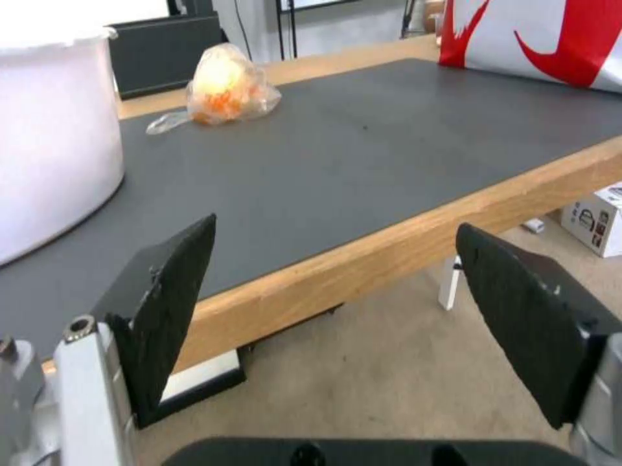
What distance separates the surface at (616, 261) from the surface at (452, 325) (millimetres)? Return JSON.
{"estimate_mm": 845}
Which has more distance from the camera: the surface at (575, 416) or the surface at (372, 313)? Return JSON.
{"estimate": "surface at (372, 313)"}
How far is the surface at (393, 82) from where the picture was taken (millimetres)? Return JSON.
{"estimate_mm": 476}
